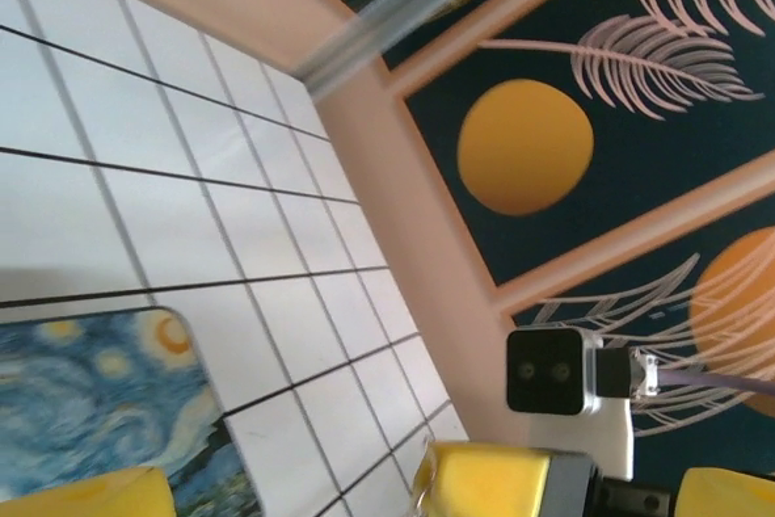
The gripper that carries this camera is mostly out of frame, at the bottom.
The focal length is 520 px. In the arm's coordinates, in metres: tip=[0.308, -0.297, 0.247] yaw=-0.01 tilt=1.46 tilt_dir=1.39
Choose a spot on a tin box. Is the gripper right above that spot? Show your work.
Tin box: pixel (105, 406)
Spot straight below the gripper: below the image
Gap right in the image ≈ -0.007 m
Gap up in the image ≈ 0.092 m
Image right, in the arm's axes = (cos(yaw), sin(yaw)) = (cos(-0.01), sin(-0.01)) = (1.000, -0.010)
Image up, in the arm's axes = (-sin(yaw), cos(yaw)) = (0.010, 1.000)
Move = gap right · image right + gap up · image up = -0.007 · (1.000, -0.010) + 0.092 · (0.010, 1.000) = (-0.006, 0.092) m
Goal = tip + move = (0.308, -0.297) + (-0.006, 0.092) = (0.302, -0.205) m
Distance to move = √((-0.006)² + 0.092²) = 0.092 m
Lined up (within 0.02 m)? 0.092 ≥ 0.02, so no
